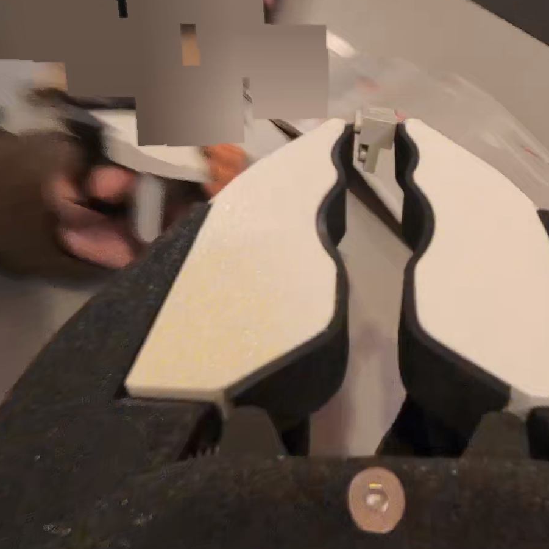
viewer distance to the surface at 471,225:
3.4 inches.
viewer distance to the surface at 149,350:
3.1 inches.
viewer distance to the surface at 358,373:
11.5 inches.
